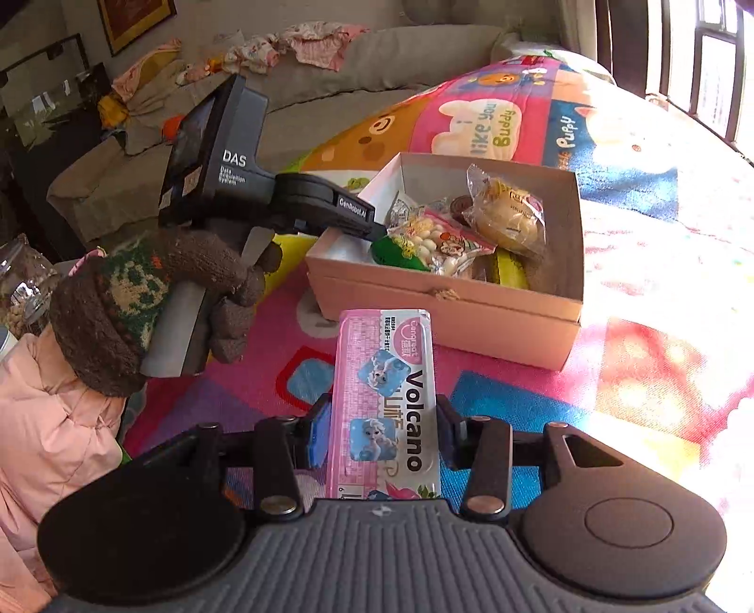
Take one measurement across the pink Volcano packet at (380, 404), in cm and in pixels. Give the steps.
Physical size: about 3.7 cm
Opposite edges: (333, 405), (435, 404)
Size in pixels = sqrt((435 - 333)^2 + (405 - 404)^2) = 102 px
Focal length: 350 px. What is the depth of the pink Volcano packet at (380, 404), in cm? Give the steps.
Depth = focal length * physical size / size in pixels = 350 * 3.7 / 102 = 12.7 cm
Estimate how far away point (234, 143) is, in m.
0.169
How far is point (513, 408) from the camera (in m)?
0.224
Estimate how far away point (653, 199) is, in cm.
33.4
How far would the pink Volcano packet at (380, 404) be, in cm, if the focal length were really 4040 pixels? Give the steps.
Depth = focal length * physical size / size in pixels = 4040 * 3.7 / 102 = 146.5 cm
